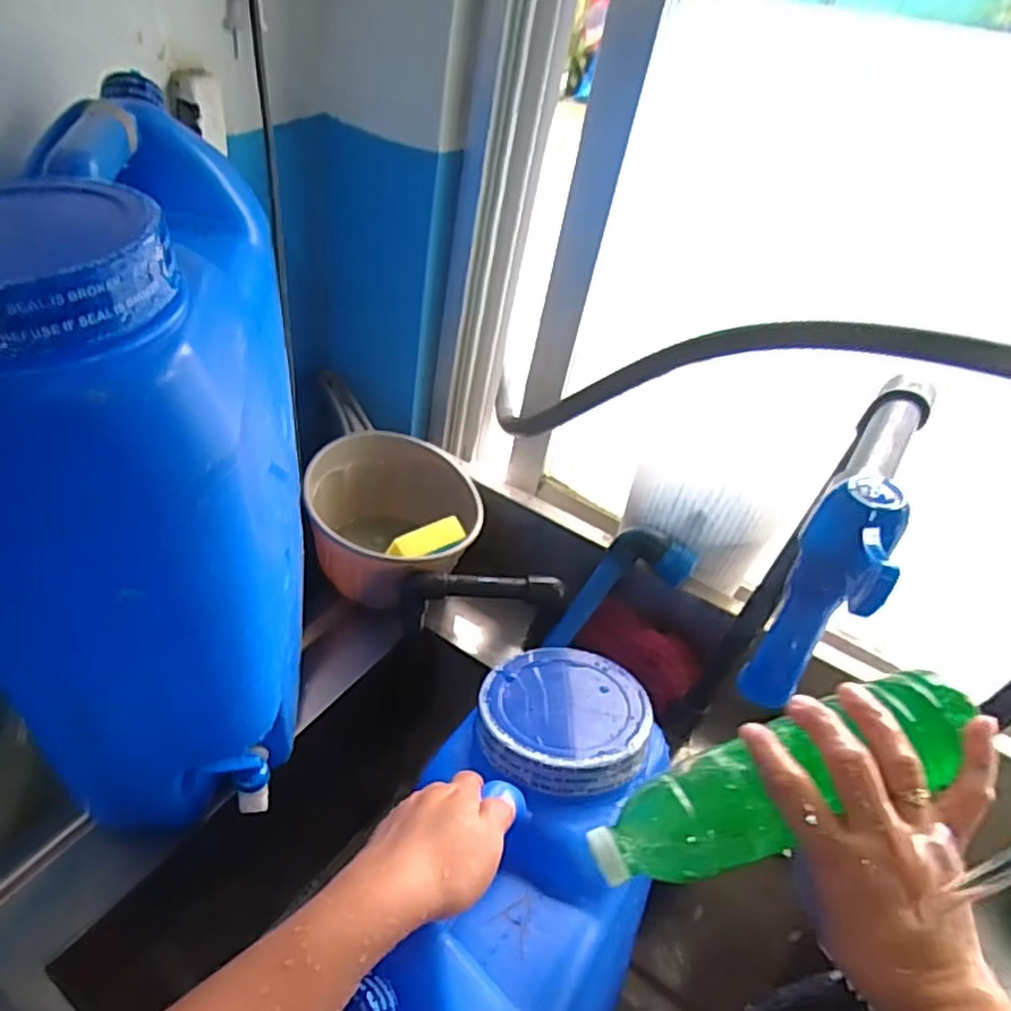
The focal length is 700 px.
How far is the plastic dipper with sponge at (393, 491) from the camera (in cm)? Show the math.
Edges: (341, 380), (343, 596)
Actual span ≈ 22.8 cm
Span in the image = √((343 − 341)² + (596 − 380)²) = 216 px
Depth = focal length × actual span / span in the image = 700 × 22.8 / 216 = 73.9 cm
